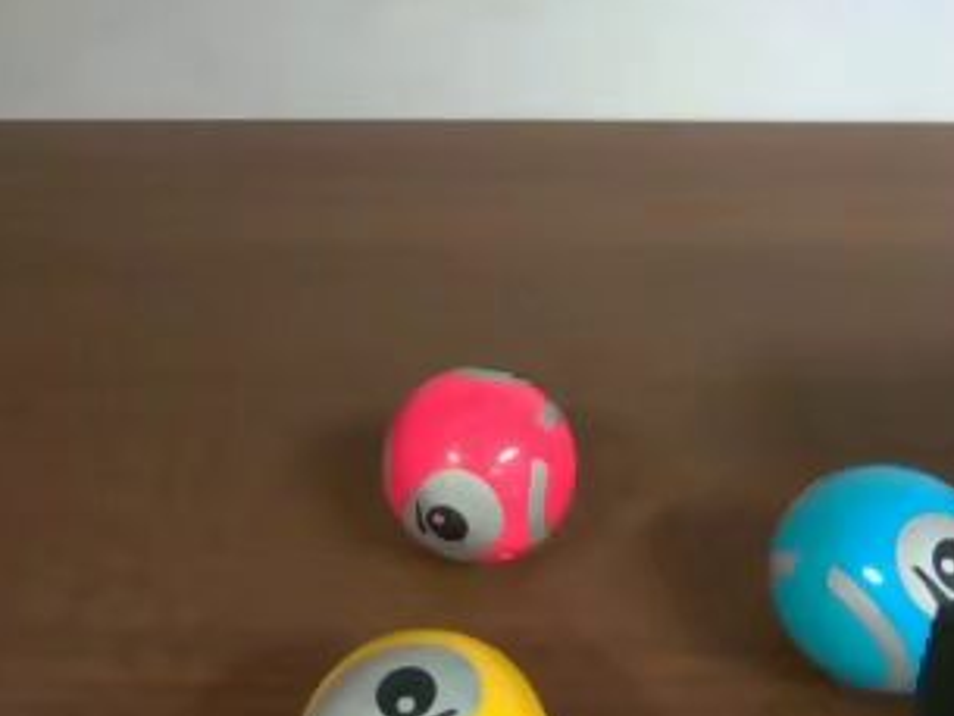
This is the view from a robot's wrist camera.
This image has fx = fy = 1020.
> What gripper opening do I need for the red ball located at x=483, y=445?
Somewhere near 5.6 cm.
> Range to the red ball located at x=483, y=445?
I'd estimate 29.1 cm.
